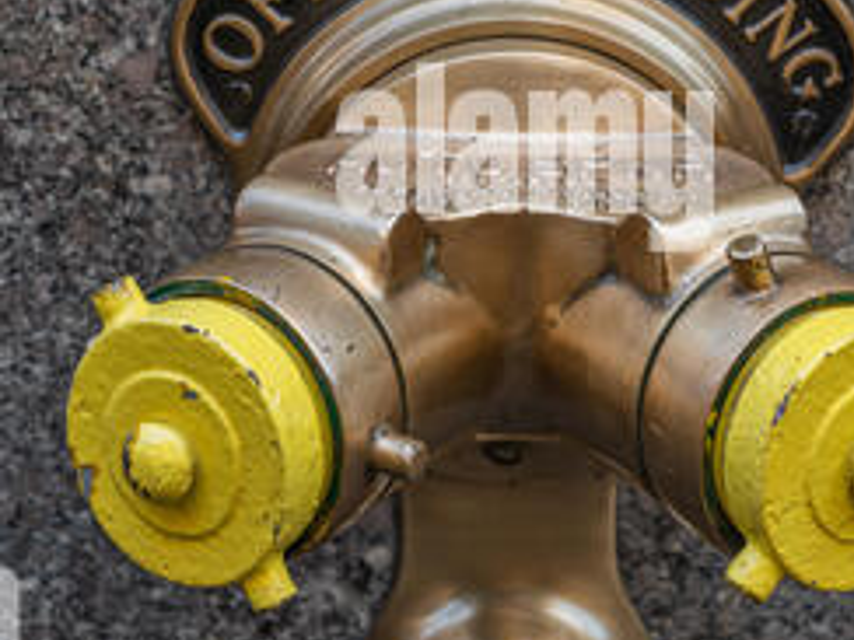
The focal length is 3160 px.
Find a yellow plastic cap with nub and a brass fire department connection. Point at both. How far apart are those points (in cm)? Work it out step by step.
Yellow plastic cap with nub: pixel (201, 438), depth ≈ 95.3 cm
Brass fire department connection: pixel (512, 414), depth ≈ 111.7 cm
Gap across the image ≈ 9.3 cm
Depth gap = 111.7 − 95.3 = 16.4 cm
Straight-line distance = √(gap across the image² + depth gap²) = √(9.3² + 16.4²) = 18.9 cm
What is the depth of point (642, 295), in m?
1.057
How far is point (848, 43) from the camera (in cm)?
122.4
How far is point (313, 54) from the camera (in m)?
1.221
